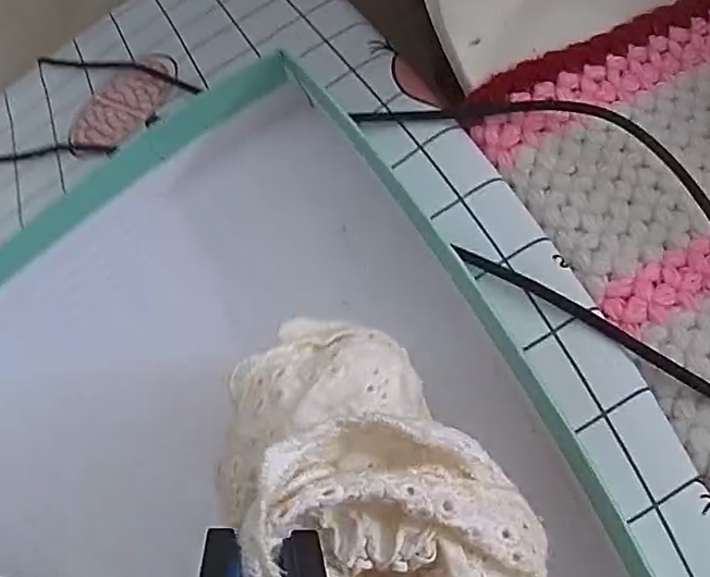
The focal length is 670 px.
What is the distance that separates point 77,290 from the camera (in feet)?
0.863

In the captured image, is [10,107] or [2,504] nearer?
[2,504]

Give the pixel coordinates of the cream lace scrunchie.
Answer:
[383, 475]

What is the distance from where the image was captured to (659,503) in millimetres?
161

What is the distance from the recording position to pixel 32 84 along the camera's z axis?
0.386 meters

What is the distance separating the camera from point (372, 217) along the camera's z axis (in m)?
0.228

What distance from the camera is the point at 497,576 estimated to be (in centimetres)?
11.9

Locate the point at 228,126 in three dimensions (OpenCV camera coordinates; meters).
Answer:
(-0.049, -0.066, 0.261)

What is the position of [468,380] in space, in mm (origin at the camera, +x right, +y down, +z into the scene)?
(33, 26, 189)

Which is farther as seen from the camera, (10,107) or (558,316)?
(10,107)

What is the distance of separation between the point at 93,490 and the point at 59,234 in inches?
4.38

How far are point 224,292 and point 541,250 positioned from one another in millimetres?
110

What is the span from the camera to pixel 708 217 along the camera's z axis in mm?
189

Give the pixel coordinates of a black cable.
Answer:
[709, 213]

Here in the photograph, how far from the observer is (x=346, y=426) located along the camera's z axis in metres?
0.130

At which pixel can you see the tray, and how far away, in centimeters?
(68, 225), 26.1 centimeters

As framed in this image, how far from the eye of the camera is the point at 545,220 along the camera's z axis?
8.74 inches

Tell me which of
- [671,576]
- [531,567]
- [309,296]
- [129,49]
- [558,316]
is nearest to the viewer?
[531,567]

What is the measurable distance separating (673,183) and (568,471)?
0.110 meters

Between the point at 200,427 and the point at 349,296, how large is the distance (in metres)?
0.064
